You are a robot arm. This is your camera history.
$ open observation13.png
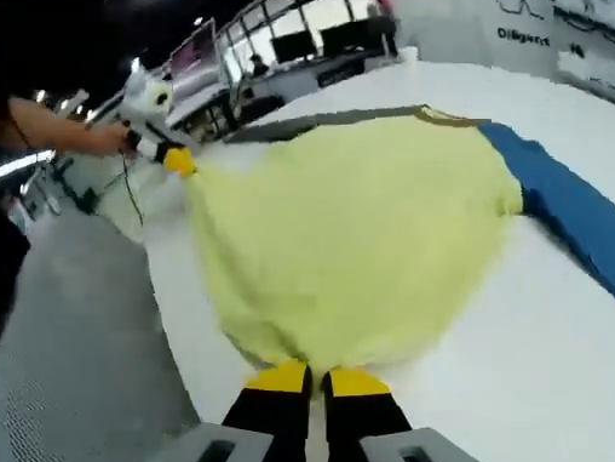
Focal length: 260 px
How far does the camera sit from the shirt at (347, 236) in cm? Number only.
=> 20.5
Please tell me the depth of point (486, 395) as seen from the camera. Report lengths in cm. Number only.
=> 8.8
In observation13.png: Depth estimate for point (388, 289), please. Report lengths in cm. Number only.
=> 15.6
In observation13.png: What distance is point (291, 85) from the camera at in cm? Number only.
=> 216.8
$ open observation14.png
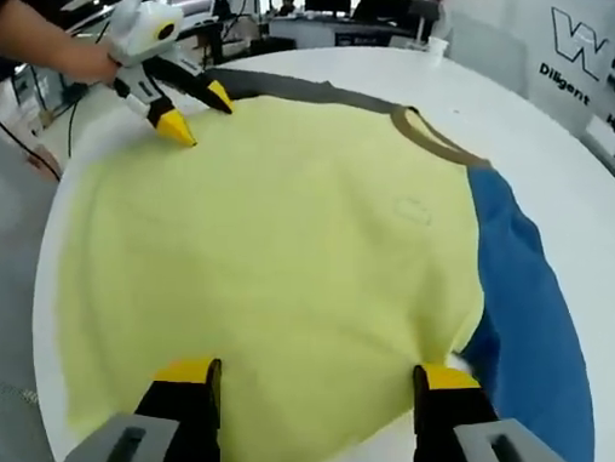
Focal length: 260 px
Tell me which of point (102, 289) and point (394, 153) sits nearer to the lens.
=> point (102, 289)
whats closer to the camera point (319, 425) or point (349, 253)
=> point (319, 425)
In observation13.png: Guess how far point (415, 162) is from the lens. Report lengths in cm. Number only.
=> 25.3
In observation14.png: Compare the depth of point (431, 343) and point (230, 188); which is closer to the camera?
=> point (431, 343)
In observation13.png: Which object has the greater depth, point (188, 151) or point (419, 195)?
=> point (188, 151)
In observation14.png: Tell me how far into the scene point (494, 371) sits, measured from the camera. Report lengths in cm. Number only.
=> 9.3
